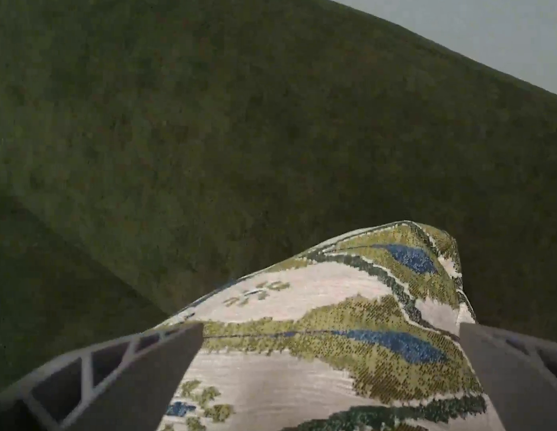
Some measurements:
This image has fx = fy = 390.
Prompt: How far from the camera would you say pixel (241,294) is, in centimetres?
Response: Approx. 22.8 cm.

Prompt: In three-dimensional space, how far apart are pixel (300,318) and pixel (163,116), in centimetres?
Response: Approx. 35.4 cm.

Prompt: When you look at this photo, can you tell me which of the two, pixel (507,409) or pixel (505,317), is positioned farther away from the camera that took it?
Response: Pixel (505,317).

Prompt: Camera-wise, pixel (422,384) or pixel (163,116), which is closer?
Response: Pixel (422,384).

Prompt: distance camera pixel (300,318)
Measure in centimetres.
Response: Approx. 18.2 cm.

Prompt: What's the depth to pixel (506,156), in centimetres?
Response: Approx. 31.9 cm.

